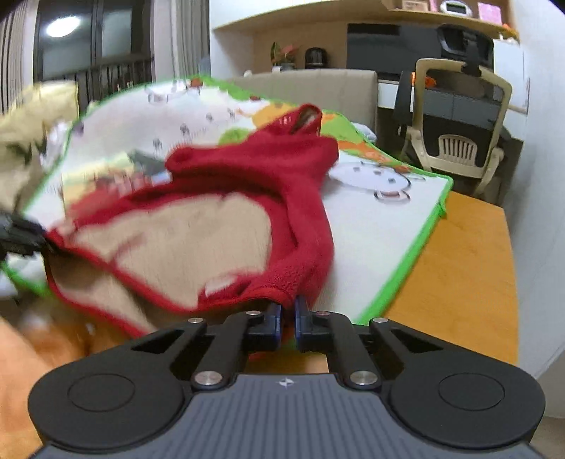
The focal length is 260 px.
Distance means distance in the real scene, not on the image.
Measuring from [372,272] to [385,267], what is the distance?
18 millimetres

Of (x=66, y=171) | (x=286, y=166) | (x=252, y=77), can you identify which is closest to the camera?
(x=286, y=166)

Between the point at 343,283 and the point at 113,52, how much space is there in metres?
2.946

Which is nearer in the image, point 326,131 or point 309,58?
point 326,131

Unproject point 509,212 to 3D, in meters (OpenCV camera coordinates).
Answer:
(1.275, -0.151, 1.089)

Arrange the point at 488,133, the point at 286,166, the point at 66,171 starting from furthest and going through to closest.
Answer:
1. the point at 488,133
2. the point at 66,171
3. the point at 286,166

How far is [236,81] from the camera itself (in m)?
1.715

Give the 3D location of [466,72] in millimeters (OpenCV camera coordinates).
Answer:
(700, -647, 682)

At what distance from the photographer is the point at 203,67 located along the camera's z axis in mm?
2201

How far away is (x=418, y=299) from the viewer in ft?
0.731

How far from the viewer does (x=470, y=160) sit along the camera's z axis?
3.033 feet

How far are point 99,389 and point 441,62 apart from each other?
1.191 metres

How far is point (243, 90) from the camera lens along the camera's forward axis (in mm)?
921

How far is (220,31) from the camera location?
1712 millimetres

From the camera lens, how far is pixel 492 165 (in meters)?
0.882

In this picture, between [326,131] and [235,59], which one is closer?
[326,131]

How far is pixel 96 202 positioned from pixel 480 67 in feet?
4.270

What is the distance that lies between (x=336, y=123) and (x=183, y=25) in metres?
2.489

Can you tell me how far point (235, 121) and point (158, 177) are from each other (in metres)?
0.411

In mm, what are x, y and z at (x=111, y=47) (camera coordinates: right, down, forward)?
(-1724, -1888, 1624)

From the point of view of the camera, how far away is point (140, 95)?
675mm

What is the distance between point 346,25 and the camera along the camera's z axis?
4.872ft

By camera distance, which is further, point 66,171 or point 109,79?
point 109,79
